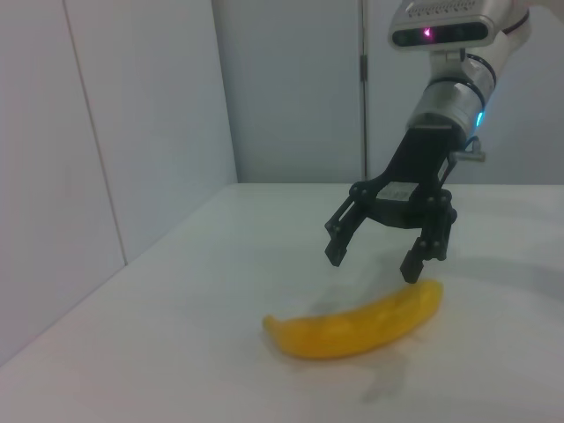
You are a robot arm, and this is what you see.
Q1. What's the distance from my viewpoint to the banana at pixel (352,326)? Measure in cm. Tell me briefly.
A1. The camera sees the banana at pixel (352,326) at a depth of 47.4cm.

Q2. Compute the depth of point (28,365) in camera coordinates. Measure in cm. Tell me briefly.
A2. The range from the camera to point (28,365) is 51.0cm.

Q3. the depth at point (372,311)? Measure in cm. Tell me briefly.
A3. The depth of point (372,311) is 49.6cm.

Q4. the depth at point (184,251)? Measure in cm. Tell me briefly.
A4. Point (184,251) has a depth from the camera of 71.6cm.

